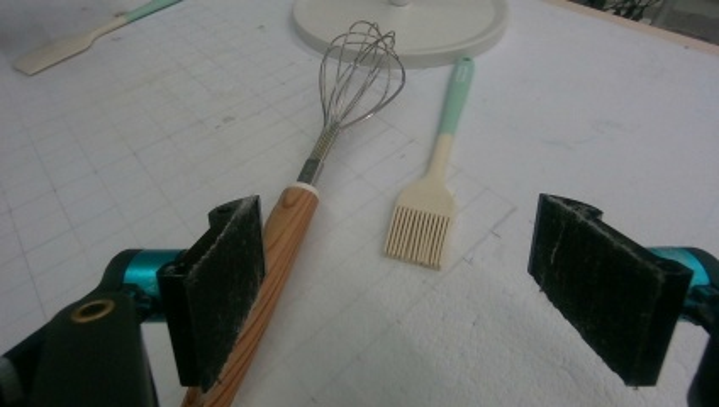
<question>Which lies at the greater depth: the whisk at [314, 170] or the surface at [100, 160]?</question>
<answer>the surface at [100, 160]</answer>
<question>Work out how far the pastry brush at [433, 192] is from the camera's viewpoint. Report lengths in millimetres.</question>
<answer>approx. 202 millimetres</answer>
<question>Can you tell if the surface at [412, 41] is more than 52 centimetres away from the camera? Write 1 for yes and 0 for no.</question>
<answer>0</answer>
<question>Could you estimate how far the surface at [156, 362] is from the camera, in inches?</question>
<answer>approx. 6.0 inches</answer>
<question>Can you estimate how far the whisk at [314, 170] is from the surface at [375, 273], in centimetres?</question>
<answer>approx. 6.4 centimetres</answer>
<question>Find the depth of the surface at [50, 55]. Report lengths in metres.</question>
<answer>approx. 0.328 metres</answer>
